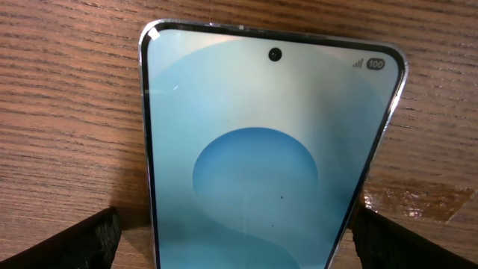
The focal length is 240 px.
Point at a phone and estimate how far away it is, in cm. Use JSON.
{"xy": [269, 101], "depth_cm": 7.0}
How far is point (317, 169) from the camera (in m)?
0.08
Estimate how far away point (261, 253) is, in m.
0.10
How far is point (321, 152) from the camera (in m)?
0.08
